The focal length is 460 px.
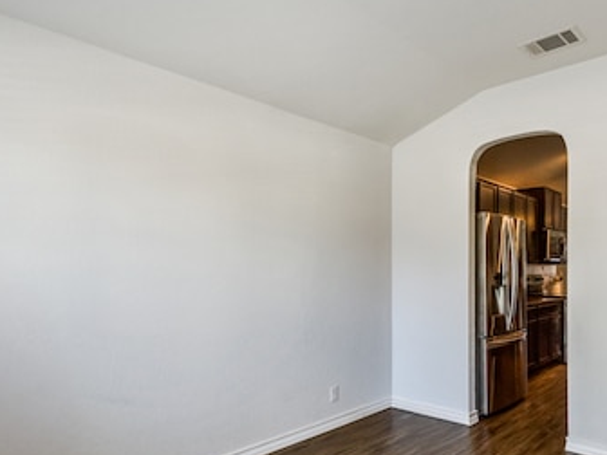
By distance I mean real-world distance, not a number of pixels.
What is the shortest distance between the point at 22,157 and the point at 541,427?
13.6 ft

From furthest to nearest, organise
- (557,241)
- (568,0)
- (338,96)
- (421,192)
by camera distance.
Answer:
(557,241), (421,192), (338,96), (568,0)

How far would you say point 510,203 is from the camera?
5.24m

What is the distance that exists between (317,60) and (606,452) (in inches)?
135

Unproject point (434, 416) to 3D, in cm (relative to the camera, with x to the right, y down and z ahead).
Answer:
(123, 176, 405)

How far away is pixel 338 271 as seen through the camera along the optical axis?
4061mm

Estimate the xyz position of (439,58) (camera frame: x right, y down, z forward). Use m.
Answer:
(0.99, -1.20, 3.29)

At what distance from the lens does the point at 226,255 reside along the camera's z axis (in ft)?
10.9

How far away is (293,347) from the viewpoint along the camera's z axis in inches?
145

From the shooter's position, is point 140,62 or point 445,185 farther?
point 445,185

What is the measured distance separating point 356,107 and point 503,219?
181 cm

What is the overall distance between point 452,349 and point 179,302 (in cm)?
242

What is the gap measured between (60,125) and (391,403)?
3.61 metres

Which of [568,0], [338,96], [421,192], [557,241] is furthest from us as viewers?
[557,241]

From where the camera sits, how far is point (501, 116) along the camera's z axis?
3786mm

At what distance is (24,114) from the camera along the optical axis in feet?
8.40

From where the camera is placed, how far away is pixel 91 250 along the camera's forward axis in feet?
8.96

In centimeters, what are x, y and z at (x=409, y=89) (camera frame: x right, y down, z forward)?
(86, -109, 368)

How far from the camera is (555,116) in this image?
345 cm

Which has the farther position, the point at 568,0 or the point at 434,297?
the point at 434,297

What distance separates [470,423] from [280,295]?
2033 millimetres

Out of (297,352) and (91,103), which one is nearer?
(91,103)

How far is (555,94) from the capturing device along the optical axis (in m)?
3.46
